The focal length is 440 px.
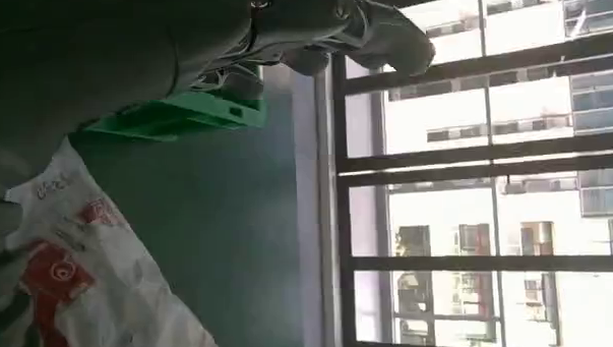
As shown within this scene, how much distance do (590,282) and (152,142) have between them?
8.127 feet

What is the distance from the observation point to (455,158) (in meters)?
2.658

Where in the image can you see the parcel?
(121, 309)

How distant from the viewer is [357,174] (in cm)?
285.6

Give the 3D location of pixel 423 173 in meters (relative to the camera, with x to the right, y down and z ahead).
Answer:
(0.722, 0.003, 2.724)

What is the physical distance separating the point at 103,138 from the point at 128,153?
0.029 meters

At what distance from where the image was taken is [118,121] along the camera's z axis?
351 millimetres

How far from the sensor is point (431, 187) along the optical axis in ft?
9.054

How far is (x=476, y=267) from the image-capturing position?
96.95 inches

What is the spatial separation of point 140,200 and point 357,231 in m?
2.474

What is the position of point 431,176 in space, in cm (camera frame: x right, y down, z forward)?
(77.1, 2.2, 271.9)

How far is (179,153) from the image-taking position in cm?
46.0

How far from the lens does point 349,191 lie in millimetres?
2845

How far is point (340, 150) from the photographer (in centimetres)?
281.2

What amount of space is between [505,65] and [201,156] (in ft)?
8.320

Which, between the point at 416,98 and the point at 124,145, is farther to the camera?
the point at 416,98
